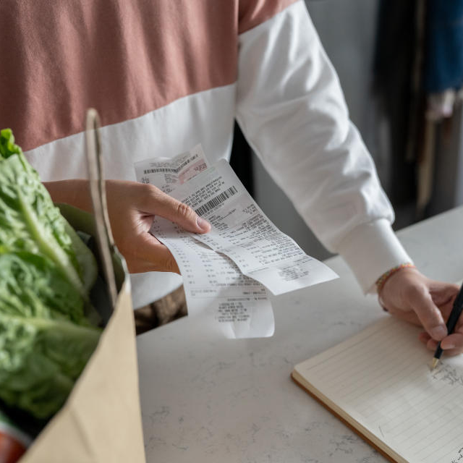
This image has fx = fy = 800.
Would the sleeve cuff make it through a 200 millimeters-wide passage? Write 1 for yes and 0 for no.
1

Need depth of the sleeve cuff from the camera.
About 922 millimeters.

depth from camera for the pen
About 835 millimeters.

